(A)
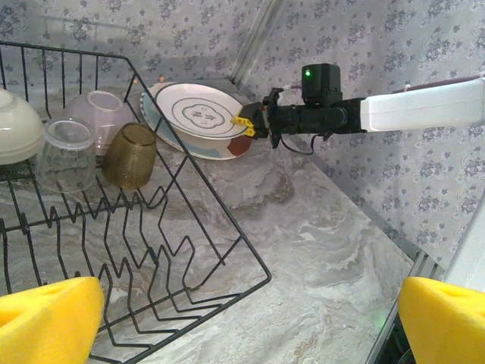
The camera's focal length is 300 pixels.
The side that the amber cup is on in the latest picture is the left.
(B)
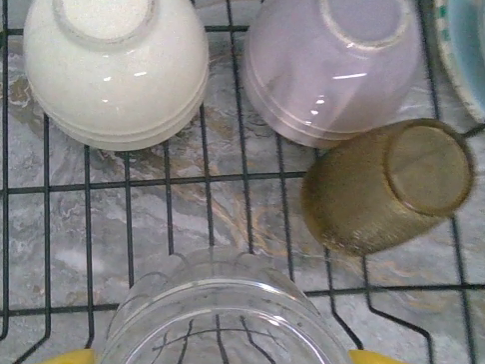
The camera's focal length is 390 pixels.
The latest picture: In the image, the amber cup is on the right.
